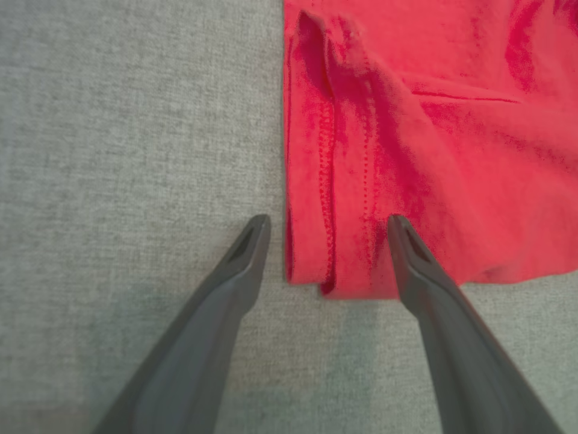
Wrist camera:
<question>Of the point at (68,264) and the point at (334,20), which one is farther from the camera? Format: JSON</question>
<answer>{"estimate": "point at (334,20)"}</answer>
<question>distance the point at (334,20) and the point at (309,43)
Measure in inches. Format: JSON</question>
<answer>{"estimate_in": 0.5}</answer>
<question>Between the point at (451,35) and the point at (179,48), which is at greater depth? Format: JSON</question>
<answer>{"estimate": "point at (451,35)"}</answer>
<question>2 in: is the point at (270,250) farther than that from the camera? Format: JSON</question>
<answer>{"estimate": true}</answer>
